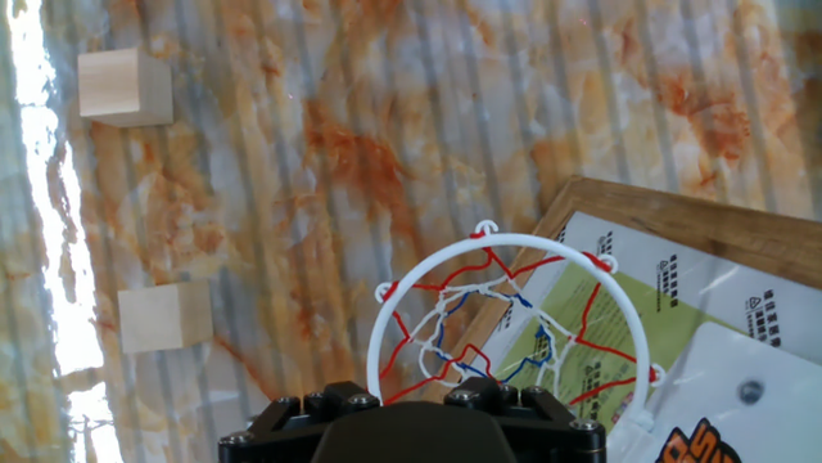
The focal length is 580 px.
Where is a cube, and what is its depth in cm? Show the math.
Position in the image: (126, 100)
Endpoints: (123, 50), (127, 127)
Span in pixels = sqrt((127 - 123)**2 + (127 - 50)**2) = 77 px
Physical span ~ 7.2 cm
Depth = focal length * physical span / span in pixels = 580 * 7.2 / 77 = 54.2 cm
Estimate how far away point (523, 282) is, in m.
0.532
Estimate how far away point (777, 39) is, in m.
0.524
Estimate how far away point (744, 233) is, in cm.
32.0
